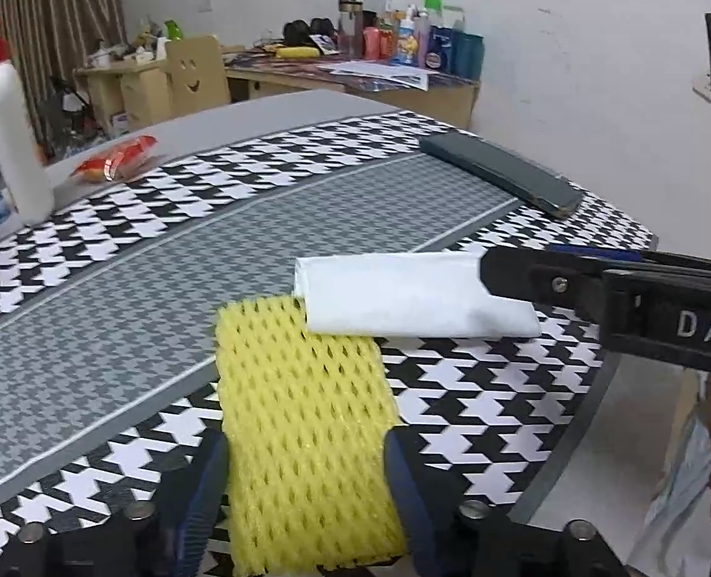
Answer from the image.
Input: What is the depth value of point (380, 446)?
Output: Approx. 11.9 cm
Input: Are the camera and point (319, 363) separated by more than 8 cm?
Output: Yes
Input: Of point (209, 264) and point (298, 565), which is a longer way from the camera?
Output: Point (209, 264)
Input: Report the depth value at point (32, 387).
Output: Approx. 12.7 cm
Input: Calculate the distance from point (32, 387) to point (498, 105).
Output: Approx. 121.7 cm
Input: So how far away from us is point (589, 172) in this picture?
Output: Approx. 90.2 cm
